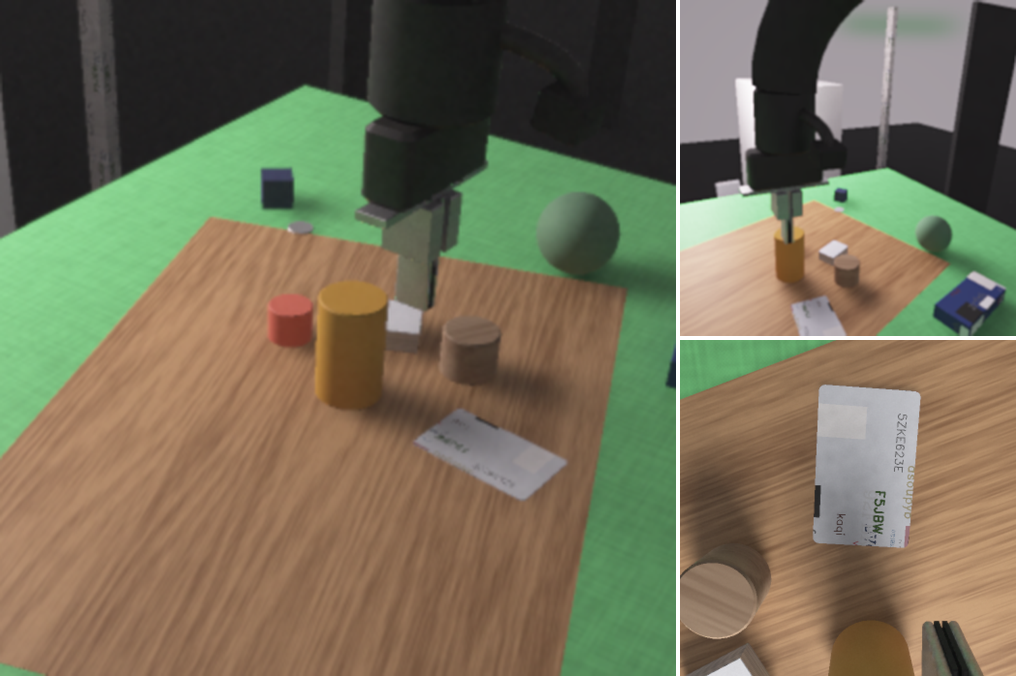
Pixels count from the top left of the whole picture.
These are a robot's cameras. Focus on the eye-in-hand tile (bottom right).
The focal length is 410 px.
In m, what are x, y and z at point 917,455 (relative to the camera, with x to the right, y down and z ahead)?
(0.038, -0.029, 0.221)

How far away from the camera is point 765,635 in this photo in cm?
24.1

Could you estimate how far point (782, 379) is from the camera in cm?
21.7

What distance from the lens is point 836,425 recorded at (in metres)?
0.22

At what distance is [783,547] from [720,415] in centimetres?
7.9

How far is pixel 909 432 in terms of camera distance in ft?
0.72

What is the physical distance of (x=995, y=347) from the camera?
0.21 meters

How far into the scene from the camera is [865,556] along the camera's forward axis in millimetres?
231

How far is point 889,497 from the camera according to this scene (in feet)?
0.74

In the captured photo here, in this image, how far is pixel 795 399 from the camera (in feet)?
0.72

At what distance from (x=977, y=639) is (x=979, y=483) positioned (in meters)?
0.09

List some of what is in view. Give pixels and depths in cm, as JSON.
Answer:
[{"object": "cylinder", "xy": [721, 591], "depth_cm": 20.1}, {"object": "card", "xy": [865, 466], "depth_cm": 22.2}]

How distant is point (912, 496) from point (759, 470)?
0.09 m

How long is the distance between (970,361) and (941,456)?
0.170 ft

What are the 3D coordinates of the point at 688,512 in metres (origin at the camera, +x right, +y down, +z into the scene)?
(-0.088, 0.003, 0.230)
